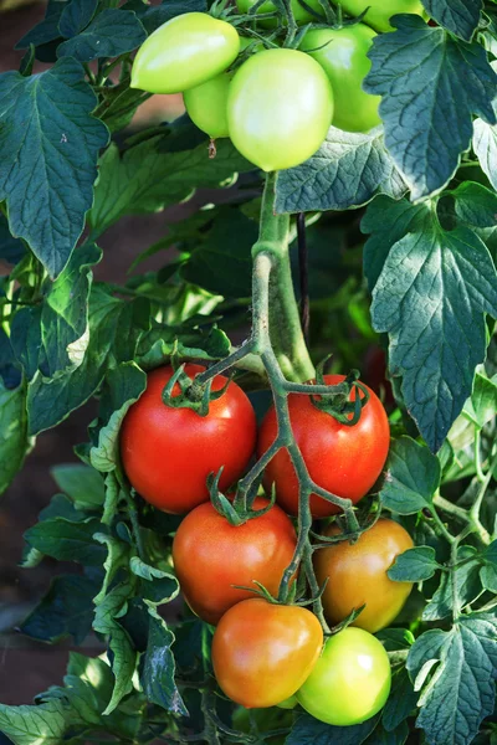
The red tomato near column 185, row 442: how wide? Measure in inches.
Just about 2.7 inches.
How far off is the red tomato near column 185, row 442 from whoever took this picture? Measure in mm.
It's 768 millimetres away.
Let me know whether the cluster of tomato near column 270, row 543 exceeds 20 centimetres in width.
no
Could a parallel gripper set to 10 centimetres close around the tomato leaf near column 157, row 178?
yes
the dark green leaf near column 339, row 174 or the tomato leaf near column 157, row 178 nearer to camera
Pretty sure it's the dark green leaf.
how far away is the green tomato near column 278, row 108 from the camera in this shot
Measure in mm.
668 millimetres, roughly.
